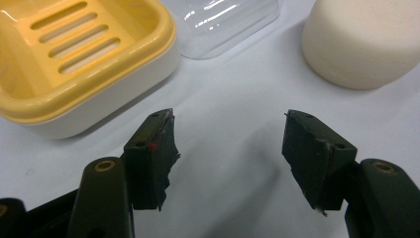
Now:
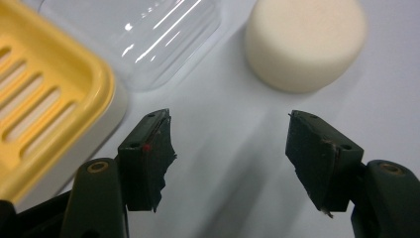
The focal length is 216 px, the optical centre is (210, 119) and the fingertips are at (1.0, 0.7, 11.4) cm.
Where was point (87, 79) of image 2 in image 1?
[148, 31]
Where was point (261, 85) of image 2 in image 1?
[312, 77]
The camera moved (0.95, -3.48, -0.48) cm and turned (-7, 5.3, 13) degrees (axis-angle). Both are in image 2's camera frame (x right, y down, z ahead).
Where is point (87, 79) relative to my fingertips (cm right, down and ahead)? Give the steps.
Match in image 1: (148, 31)
Lens distortion: small
Without the rotation = (148, 31) rotated by (7, -5.3, -13) degrees = (98, 15)
Parallax in y = 15 − 79 = -64 px
Pixels from centre = 15 − 119 = -104 px
Depth = (focal length × move down − pixels from centre × move ahead) / parallax = (216 × (-3.48) − (-104) × (-0.48)) / (-64) = (-751.68 − 49.92) / (-64) = -801.6 / (-64) = 12.5 cm
Right of the camera = (x − centre x) × depth / focal length = (87 − 210) × 12.5 / 216 = -7.1 cm
Down from the camera = (y − centre y) × depth / focal length = (79 − 119) × 12.5 / 216 = -2.3 cm
Offset = (right, down, depth) − fingertips = (-7.1, -2.3, 12.5) − (1.0, 0.7, 11.4) = (-8.1, -3.0, 1.1) cm
Would the fingertips close on that exact spot? no
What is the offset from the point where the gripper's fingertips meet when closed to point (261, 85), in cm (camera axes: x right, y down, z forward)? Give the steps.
Match in image 1: (312, 77)
Lens distortion: small
Without the rotation = (312, 77) rotated by (7, -5.3, -13) degrees = (277, 31)
Parallax in y = 31 − 85 = -54 px
Pixels from centre = 31 − 119 = -88 px
Depth = (focal length × move down − pixels from centre × move ahead) / parallax = (216 × (-3.48) − (-88) × (-0.48)) / (-54) = (-751.68 − 42.24) / (-54) = -793.92 / (-54) = 14.7 cm
Right of the camera = (x − centre x) × depth / focal length = (261 − 210) × 14.7 / 216 = 3.5 cm
Down from the camera = (y − centre y) × depth / focal length = (85 − 119) × 14.7 / 216 = -2.3 cm
Offset = (right, down, depth) − fingertips = (3.5, -2.3, 14.7) − (1.0, 0.7, 11.4) = (2.5, -3.0, 3.3) cm
Would the fingertips close on that exact spot? no
